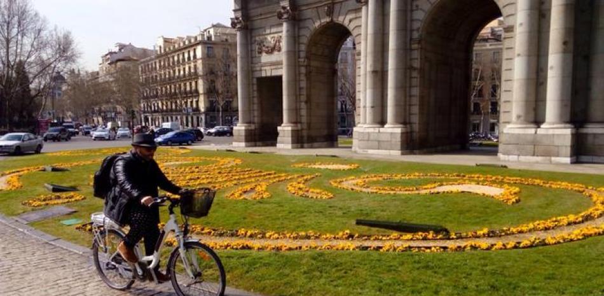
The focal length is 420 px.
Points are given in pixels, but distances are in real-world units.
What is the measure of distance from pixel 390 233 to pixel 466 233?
4.24ft

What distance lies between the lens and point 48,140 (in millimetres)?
52625

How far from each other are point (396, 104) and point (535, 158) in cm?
732

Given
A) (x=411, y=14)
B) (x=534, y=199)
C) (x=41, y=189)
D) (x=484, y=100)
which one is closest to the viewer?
(x=534, y=199)

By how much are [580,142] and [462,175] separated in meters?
7.65

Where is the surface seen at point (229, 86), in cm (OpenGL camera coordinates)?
(-1197, 1023, -7044)

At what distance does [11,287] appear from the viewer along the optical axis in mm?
5883

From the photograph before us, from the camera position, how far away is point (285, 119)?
2883cm

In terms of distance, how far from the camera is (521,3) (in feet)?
60.2

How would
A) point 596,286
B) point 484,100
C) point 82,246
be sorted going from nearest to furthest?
point 596,286
point 82,246
point 484,100

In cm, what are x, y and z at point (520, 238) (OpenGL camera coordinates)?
(365, -151, -711)

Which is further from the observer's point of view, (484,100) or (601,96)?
(484,100)

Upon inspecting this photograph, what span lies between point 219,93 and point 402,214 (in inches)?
2619

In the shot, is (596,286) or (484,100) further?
(484,100)

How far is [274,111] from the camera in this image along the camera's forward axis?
3250cm

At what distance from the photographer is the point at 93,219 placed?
230 inches

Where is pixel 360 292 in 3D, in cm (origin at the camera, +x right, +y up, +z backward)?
(71, -174, -511)

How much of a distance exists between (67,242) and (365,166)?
1184 cm

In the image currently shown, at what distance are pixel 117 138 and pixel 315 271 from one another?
186 ft

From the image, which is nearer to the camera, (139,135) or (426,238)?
(139,135)

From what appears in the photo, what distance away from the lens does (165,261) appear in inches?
262

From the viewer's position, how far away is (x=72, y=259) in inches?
273

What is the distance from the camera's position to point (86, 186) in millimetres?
13648
